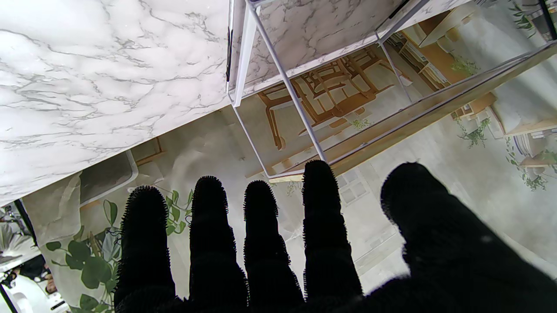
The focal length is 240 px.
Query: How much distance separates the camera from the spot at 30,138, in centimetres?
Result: around 27.2 centimetres
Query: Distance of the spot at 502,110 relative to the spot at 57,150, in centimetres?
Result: around 135.4 centimetres
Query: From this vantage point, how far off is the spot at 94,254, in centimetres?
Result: around 61.3 centimetres
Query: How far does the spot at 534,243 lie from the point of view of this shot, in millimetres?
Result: around 825 millimetres
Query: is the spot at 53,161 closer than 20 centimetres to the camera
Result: no
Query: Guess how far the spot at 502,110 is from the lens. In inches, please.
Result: around 36.2 inches
